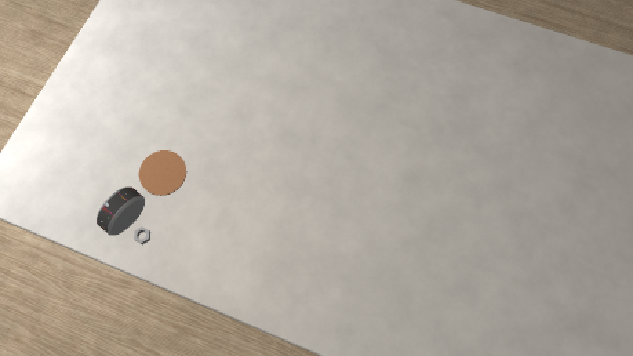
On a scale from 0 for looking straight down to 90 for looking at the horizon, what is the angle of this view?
19 deg
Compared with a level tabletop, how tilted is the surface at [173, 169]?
0 deg
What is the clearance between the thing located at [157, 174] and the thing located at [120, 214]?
1.0 inches
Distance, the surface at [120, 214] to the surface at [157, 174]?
5.0 inches
